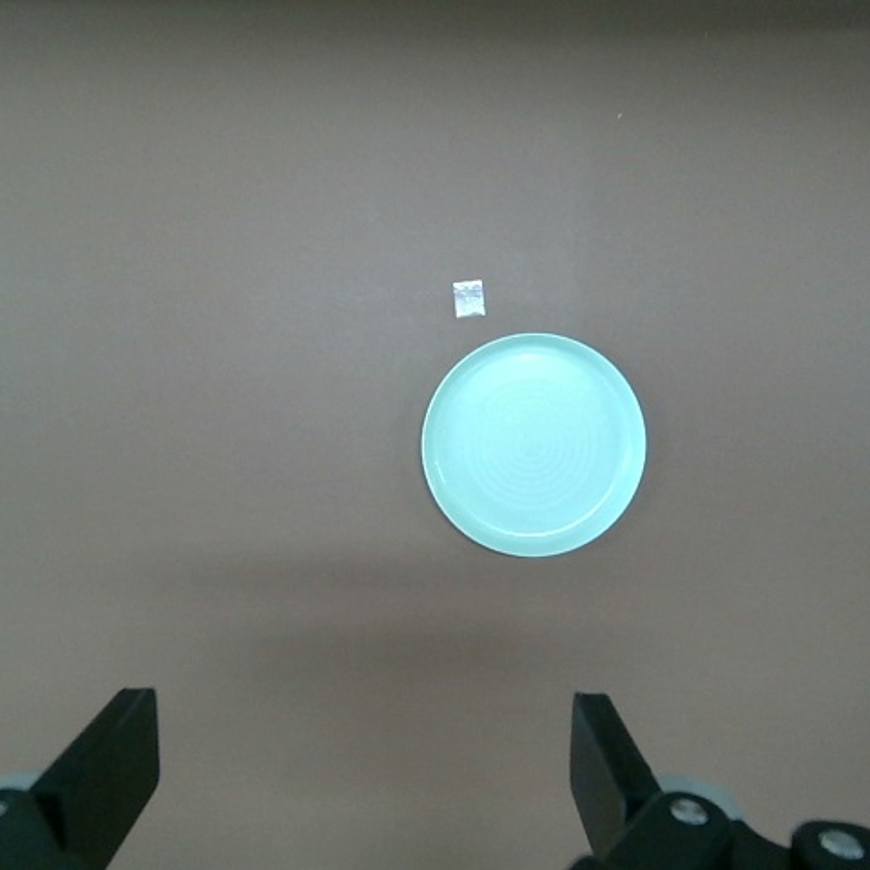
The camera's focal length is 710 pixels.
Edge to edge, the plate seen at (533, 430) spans 186 millimetres.
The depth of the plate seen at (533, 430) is 589 millimetres.
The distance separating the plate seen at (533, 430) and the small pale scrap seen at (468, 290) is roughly 128 millimetres.
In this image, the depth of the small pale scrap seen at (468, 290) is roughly 584 millimetres.
